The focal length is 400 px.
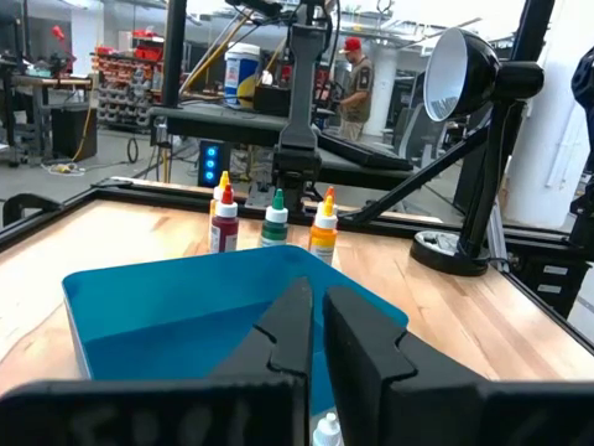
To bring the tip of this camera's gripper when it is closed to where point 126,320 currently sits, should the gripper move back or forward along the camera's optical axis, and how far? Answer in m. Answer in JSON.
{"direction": "forward", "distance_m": 0.285}

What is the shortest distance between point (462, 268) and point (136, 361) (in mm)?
556

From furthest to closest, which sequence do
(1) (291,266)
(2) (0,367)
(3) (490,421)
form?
(1) (291,266) > (2) (0,367) > (3) (490,421)

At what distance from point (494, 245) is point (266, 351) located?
0.778 metres

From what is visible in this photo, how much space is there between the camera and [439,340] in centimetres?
48.8

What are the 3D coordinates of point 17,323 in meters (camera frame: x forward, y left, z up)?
(0.402, 0.290, -0.105)

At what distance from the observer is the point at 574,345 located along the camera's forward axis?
52.1 centimetres

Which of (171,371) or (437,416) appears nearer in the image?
(437,416)

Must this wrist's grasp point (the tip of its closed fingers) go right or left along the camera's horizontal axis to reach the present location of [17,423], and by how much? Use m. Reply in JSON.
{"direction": "left", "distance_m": 0.032}

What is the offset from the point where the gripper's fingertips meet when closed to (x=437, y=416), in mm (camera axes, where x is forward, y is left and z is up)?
(-63, -9, -2)

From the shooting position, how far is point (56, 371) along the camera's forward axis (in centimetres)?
35.0

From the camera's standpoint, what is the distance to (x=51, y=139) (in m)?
3.530

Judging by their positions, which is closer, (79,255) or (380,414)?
(380,414)

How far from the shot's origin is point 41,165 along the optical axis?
3450 mm

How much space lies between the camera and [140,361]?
0.363 meters

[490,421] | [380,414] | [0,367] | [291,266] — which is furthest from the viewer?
[291,266]

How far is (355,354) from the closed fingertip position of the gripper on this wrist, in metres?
0.035

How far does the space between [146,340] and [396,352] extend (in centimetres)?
37.7

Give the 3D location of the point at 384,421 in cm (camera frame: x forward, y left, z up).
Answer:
(6.2, -1.4, -3.1)

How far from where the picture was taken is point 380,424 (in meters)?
0.063

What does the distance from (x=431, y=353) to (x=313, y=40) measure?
27.12 inches

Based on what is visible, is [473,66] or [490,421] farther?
[473,66]

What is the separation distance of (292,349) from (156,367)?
0.336m

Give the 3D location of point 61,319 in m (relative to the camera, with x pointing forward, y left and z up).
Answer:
(0.418, 0.253, -0.103)

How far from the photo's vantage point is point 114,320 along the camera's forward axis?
1.264 ft

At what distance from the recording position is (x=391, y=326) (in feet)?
0.254

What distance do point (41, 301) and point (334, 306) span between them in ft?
1.536
